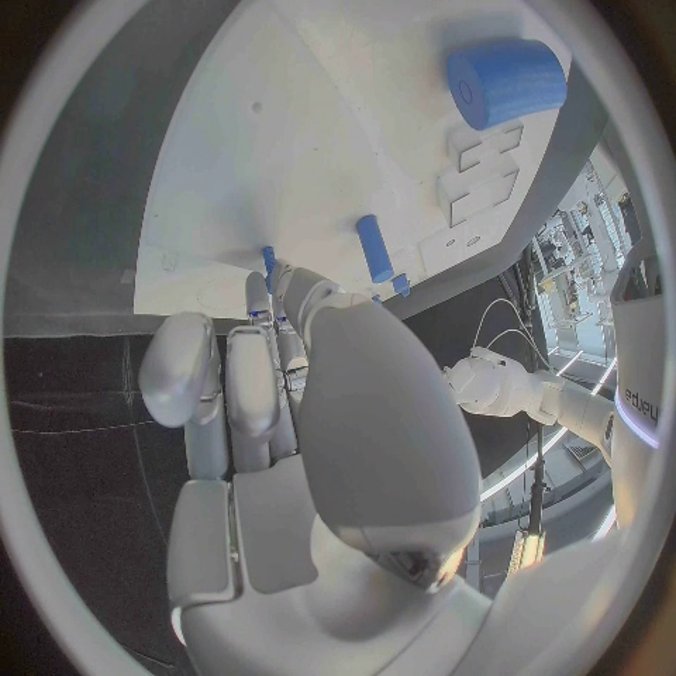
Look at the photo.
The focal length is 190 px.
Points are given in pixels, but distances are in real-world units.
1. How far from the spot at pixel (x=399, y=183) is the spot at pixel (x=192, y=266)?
approx. 16.8 cm
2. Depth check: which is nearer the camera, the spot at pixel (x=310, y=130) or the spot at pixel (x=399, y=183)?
the spot at pixel (x=310, y=130)
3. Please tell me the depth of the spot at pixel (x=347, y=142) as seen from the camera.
approx. 8.0 cm
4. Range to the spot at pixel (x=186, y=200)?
approx. 7.5 cm
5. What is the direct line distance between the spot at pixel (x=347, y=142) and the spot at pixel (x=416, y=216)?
approx. 10.2 cm
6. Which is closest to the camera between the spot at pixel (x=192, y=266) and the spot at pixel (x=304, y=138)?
the spot at pixel (x=304, y=138)
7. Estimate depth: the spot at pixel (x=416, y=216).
approx. 15.3 cm
